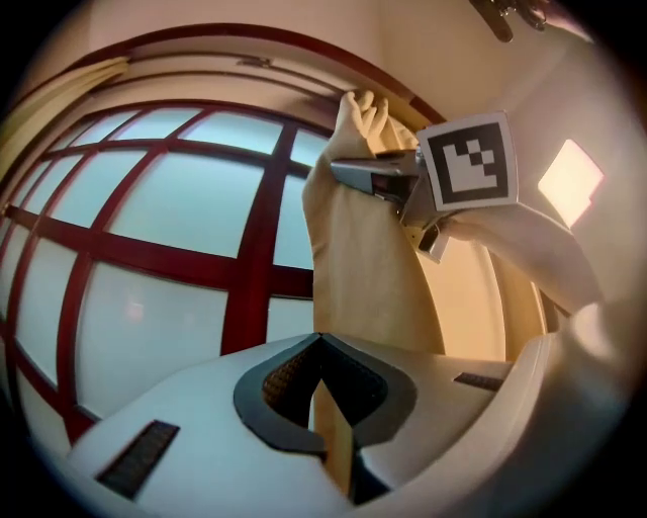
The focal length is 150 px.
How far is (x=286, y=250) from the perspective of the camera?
22.8 centimetres

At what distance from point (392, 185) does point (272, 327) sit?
210 millimetres

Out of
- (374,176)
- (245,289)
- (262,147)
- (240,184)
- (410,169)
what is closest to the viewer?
(410,169)

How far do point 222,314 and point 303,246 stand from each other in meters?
0.150

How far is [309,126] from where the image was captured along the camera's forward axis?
1.424 ft

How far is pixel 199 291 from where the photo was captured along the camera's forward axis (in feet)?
0.513

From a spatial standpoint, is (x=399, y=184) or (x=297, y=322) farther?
(x=297, y=322)

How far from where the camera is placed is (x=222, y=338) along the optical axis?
0.147m

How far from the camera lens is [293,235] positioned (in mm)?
244

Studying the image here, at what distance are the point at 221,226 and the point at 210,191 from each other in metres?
0.078

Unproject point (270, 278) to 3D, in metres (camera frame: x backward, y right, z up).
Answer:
(-0.202, -0.071, -0.031)

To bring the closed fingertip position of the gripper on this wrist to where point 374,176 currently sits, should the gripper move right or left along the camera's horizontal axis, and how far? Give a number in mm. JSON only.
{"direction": "right", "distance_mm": 46}

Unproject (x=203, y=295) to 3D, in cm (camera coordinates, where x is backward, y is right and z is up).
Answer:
(-15.7, -14.6, -4.9)

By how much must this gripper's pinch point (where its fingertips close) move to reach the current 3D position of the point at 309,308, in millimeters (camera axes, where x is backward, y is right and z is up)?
(-97, -25, -20)

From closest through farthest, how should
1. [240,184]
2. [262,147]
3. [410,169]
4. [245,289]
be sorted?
[410,169] < [245,289] < [240,184] < [262,147]

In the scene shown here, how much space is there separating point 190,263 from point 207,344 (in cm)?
10.5

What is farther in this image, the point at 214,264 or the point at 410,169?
the point at 214,264

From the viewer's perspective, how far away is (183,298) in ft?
0.470

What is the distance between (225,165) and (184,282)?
238 millimetres

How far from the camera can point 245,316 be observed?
6.67 inches

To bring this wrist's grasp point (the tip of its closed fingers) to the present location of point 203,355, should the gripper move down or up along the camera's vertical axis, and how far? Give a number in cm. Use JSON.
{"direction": "down", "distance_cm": 6.0}

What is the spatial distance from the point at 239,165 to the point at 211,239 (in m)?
0.177

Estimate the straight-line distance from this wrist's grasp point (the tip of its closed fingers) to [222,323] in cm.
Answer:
13.6

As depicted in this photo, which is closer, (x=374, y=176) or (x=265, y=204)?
(x=374, y=176)

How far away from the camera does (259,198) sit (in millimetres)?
246

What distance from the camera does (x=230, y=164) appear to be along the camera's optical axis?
0.255m

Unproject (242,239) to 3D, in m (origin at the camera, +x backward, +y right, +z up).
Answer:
(-0.207, -0.117, 0.024)
